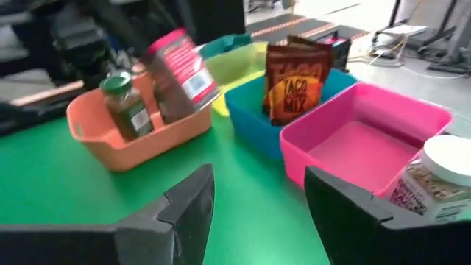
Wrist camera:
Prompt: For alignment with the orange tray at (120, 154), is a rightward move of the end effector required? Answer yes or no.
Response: no

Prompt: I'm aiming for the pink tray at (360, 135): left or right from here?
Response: right

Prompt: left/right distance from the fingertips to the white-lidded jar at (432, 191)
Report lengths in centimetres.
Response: 14.7 centimetres right

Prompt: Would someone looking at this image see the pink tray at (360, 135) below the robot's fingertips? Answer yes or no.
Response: no

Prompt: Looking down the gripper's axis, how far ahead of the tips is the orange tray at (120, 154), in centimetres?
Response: approximately 19.8 centimetres

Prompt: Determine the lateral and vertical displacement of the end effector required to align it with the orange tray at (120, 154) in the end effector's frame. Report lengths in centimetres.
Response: 17.3 centimetres left; 8.6 centimetres down

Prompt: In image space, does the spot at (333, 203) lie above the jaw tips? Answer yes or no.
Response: no

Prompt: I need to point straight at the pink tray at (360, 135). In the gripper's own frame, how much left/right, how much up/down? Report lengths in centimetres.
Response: 17.5 centimetres right; 7.7 centimetres down

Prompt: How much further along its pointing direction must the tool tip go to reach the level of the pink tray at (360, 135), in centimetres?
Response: approximately 24.7 centimetres

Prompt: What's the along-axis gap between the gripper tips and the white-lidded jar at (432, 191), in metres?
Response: approximately 0.071 metres

